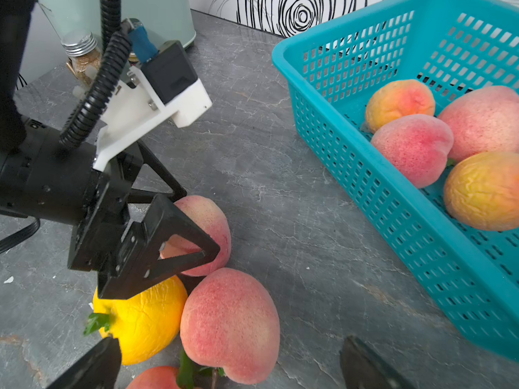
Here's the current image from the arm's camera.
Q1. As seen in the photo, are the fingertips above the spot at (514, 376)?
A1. yes

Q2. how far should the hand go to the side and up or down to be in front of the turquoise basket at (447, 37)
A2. 28.2 centimeters right; 12.3 centimeters up

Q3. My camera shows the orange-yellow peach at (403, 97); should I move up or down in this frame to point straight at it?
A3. up

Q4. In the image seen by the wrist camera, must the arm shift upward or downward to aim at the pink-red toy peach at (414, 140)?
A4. up

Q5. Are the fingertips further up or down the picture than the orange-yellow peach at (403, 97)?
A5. down

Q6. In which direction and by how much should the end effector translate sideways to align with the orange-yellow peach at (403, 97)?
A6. 19.3 centimeters right

